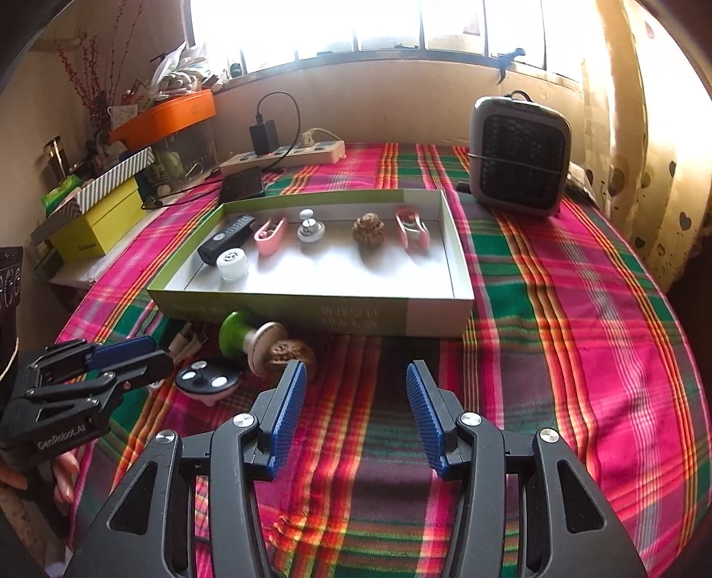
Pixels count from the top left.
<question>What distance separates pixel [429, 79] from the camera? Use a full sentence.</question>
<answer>The distance from the camera to pixel [429, 79] is 41.8 cm.</answer>
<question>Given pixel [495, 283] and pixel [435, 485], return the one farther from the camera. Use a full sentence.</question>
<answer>Comparing pixel [435, 485] and pixel [495, 283], the more distant object is pixel [495, 283].</answer>
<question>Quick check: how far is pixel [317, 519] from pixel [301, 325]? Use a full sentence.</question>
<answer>The vector from pixel [317, 519] to pixel [301, 325] has a length of 11.8 cm.</answer>
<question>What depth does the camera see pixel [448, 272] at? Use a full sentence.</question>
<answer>Along the camera's viewing axis, pixel [448, 272] is 20.9 cm out.</answer>
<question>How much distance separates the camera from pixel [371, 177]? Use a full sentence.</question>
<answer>In this image, the depth of pixel [371, 177] is roughly 36.9 cm.</answer>
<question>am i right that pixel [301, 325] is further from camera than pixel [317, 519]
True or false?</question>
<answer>True.</answer>
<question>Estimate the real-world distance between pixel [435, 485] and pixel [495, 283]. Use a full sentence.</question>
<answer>A string stretched from pixel [435, 485] to pixel [495, 283] would measure 15.5 cm.</answer>
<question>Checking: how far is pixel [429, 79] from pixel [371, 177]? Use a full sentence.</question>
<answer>A straight line from pixel [429, 79] to pixel [371, 177] would be 31.3 cm long.</answer>
